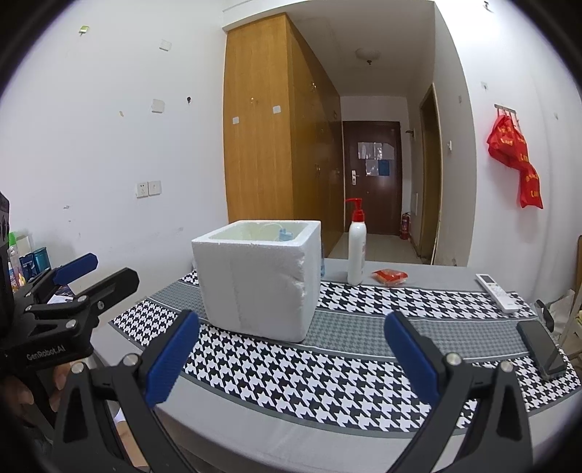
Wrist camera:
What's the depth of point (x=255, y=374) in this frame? 10.6 in
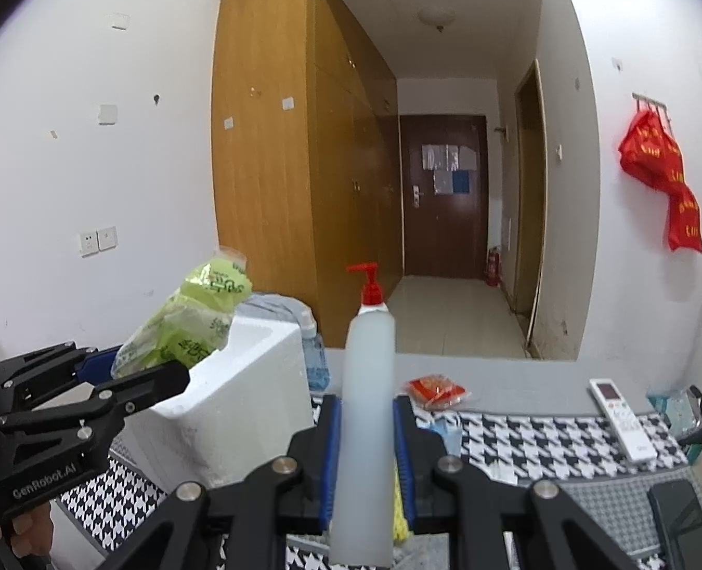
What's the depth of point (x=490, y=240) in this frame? 140.0 in
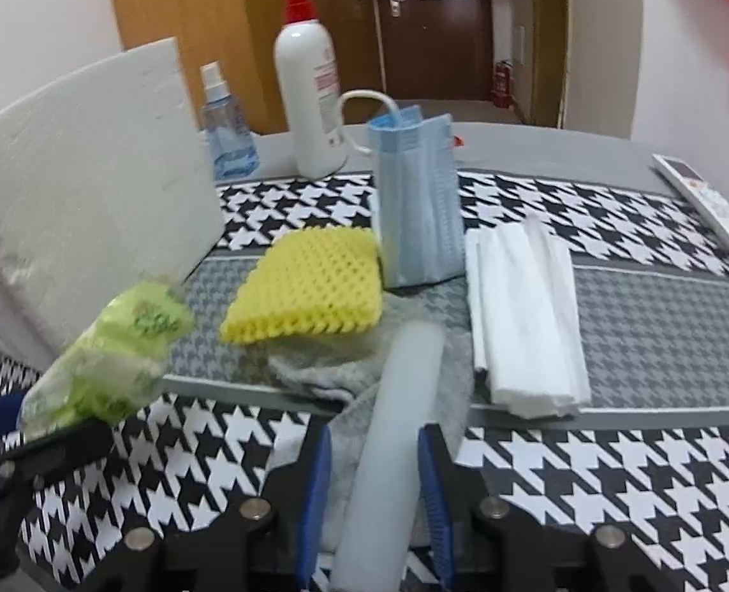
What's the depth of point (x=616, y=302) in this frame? 7.5 in
